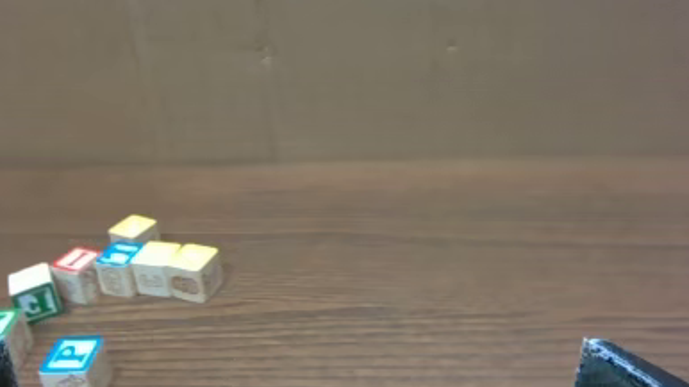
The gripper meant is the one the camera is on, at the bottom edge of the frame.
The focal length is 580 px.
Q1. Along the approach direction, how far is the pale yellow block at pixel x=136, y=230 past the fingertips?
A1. 34.5 cm

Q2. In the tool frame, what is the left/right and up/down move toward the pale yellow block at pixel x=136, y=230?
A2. left: 13.2 cm, down: 18.6 cm

